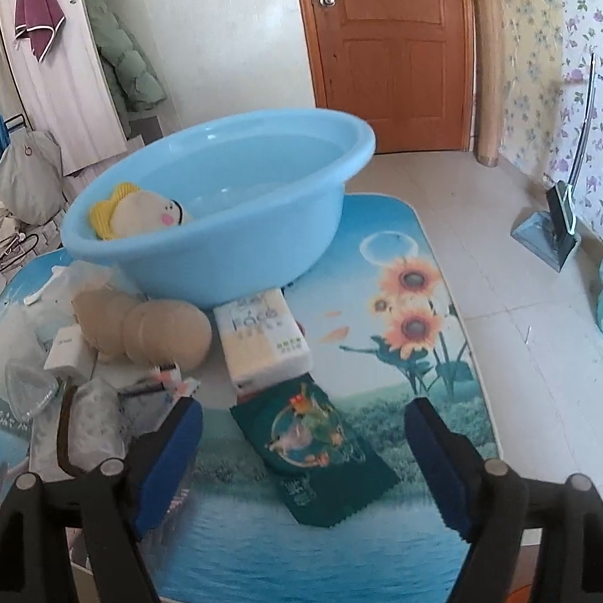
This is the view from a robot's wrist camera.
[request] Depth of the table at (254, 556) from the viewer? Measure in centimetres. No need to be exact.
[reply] Around 12 cm
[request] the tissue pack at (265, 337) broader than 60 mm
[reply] No
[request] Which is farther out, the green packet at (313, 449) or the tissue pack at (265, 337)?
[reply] The tissue pack
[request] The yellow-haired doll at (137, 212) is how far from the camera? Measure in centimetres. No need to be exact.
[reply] Around 22 cm
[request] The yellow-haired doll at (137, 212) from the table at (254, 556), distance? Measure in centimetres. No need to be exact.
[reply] Around 23 cm
